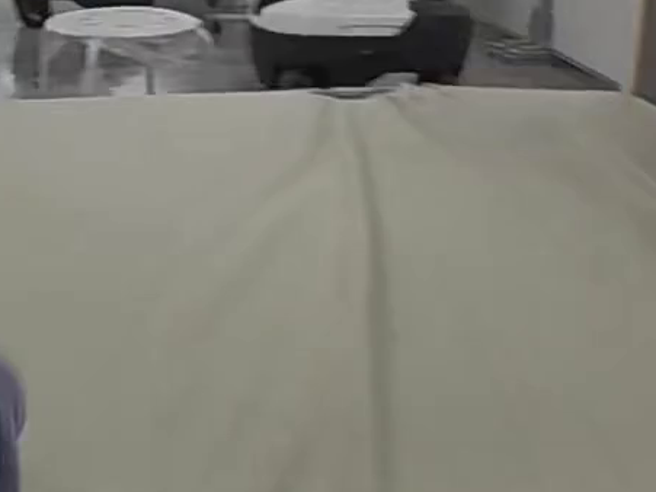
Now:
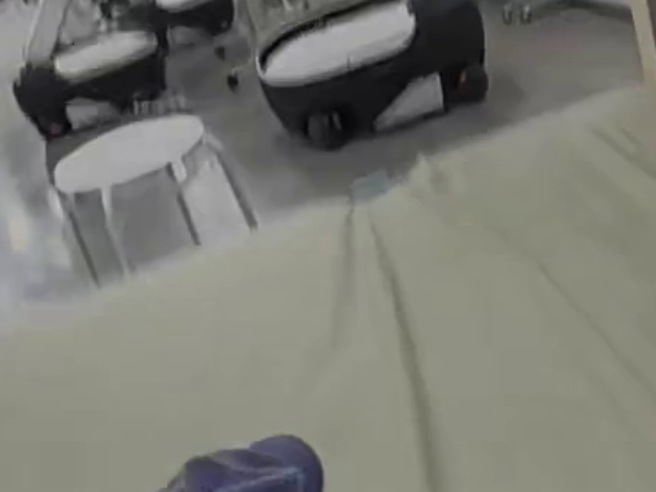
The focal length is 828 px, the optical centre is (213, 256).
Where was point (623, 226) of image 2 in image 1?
[574, 168]
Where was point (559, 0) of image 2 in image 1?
[544, 55]
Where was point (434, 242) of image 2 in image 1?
[403, 139]
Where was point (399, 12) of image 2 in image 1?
[399, 4]
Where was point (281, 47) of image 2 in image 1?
[280, 0]
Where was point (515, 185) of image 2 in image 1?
[483, 121]
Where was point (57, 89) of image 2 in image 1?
out of view
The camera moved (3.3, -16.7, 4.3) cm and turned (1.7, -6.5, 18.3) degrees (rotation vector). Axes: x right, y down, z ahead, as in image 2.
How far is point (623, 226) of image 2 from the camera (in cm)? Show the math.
In image 1: (574, 168)
Lens distortion: too large to triangulate
Depth by eye: about 71.6 cm
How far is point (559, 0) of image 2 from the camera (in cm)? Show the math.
In image 1: (544, 55)
Lens distortion: too large to triangulate
Depth by eye: about 313.9 cm
